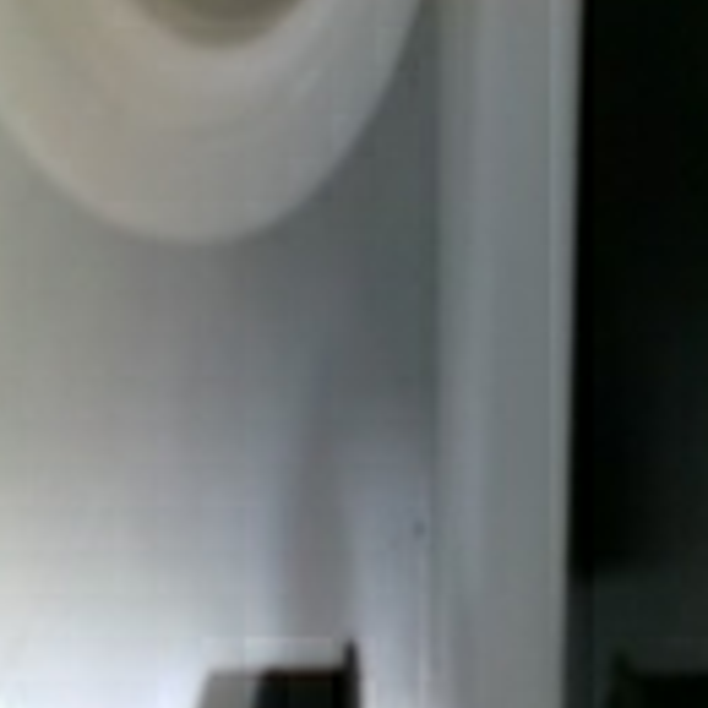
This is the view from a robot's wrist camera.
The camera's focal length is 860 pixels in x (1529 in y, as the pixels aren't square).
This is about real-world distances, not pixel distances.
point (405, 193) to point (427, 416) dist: 1.3 cm
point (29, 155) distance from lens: 8.5 cm
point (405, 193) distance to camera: 7.9 cm
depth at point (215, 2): 8.3 cm
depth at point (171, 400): 9.0 cm
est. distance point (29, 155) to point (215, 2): 1.9 cm
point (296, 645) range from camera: 9.1 cm
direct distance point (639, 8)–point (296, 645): 5.1 cm
